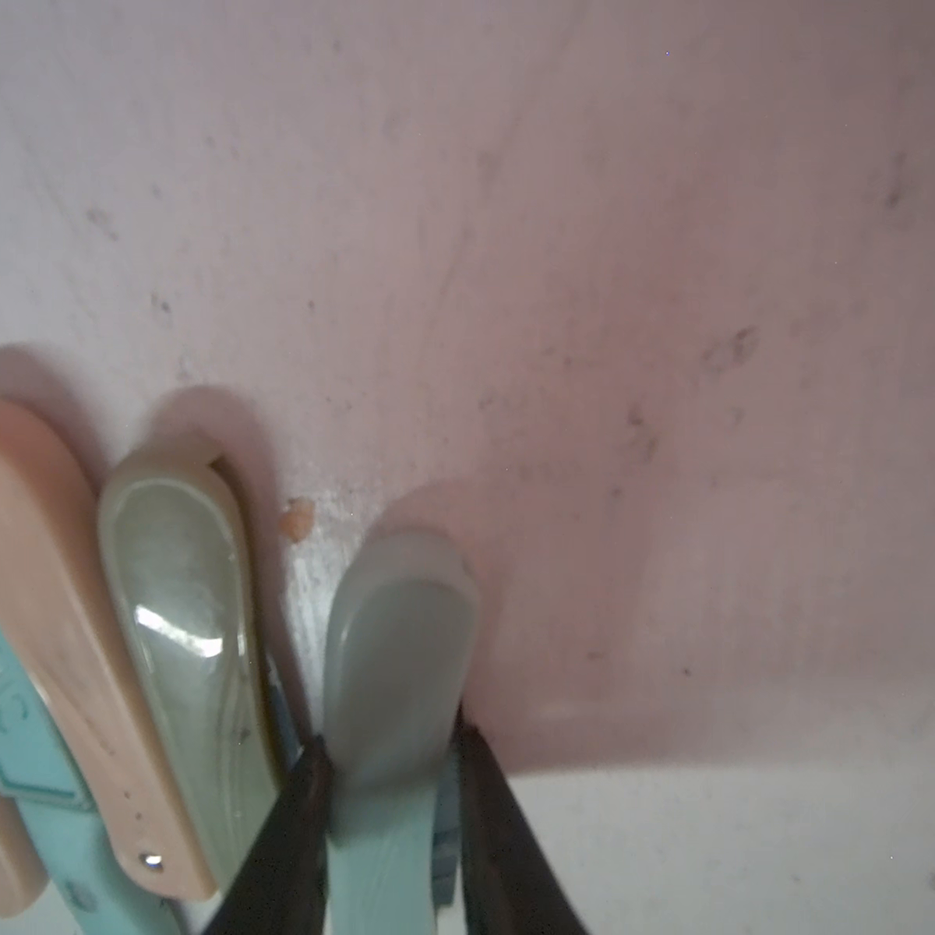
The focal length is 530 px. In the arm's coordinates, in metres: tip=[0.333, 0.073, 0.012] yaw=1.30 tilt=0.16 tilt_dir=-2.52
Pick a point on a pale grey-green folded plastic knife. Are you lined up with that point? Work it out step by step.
Pale grey-green folded plastic knife: at (396, 614)
Spot straight below the gripper: (409, 767)
Error right in the picture ≈ 0.000 m
Error up in the picture ≈ 0.035 m
Picture right, in the arm's axes = (cos(yaw), sin(yaw)) = (cos(1.30), sin(1.30)) = (0.267, 0.964)
Picture up, in the arm's axes = (-sin(yaw), cos(yaw)) = (-0.964, 0.267)
Move = error right × picture right + error up × picture up = 0.000 × (0.267, 0.964) + 0.035 × (-0.964, 0.267) = (-0.034, 0.009) m
Goal = tip + move = (0.333, 0.073) + (-0.034, 0.009) = (0.299, 0.082) m
Length of the move = √((-0.034)² + 0.009²) = 0.035 m
Lined up (within 0.02 m)? 0.035 ≥ 0.02, so no
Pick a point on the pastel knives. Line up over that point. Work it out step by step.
Pastel knives: at (16, 614)
Spot straight below the gripper: (409, 767)
Error right in the picture ≈ -0.063 m
Error up in the picture ≈ 0.030 m
Picture right, in the arm's axes = (cos(yaw), sin(yaw)) = (cos(1.30), sin(1.30)) = (0.267, 0.964)
Picture up, in the arm's axes = (-sin(yaw), cos(yaw)) = (-0.964, 0.267)
Move = error right × picture right + error up × picture up = -0.063 × (0.267, 0.964) + 0.030 × (-0.964, 0.267) = (-0.046, -0.053) m
Goal = tip + move = (0.333, 0.073) + (-0.046, -0.053) = (0.287, 0.020) m
Length of the move = √((-0.046)² + (-0.053)²) = 0.070 m
Lined up before the move (within 0.02 m)? 0.070 ≥ 0.02, so no
